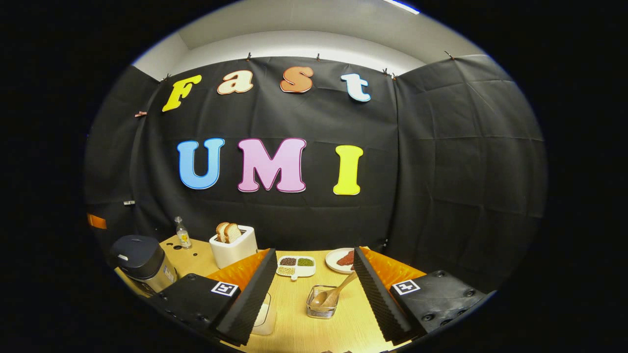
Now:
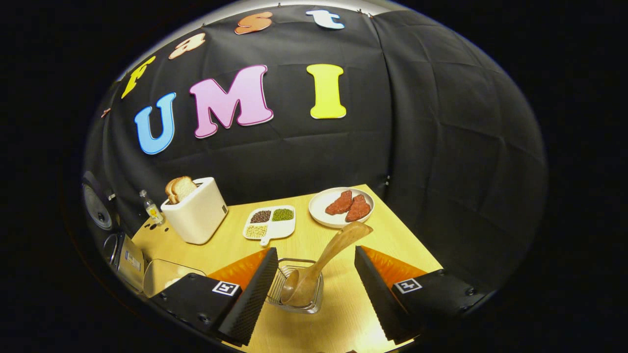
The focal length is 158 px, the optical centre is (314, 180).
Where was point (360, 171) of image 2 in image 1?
[364, 235]
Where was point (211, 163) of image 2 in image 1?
[247, 213]
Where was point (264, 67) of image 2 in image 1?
[303, 142]
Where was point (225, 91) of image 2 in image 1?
[270, 157]
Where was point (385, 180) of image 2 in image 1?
[383, 242]
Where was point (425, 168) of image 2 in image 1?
[416, 233]
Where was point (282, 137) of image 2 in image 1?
[309, 205]
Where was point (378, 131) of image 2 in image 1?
[382, 203]
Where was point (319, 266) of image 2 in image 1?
[341, 289]
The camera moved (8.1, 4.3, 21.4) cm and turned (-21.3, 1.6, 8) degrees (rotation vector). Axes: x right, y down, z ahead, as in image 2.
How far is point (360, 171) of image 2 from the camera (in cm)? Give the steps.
In image 1: (364, 235)
Lens distortion: too large to triangulate
Depth by eye ≈ 76.9 cm
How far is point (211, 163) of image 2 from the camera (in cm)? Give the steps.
In image 1: (247, 213)
Lens distortion: too large to triangulate
Depth by eye ≈ 57.3 cm
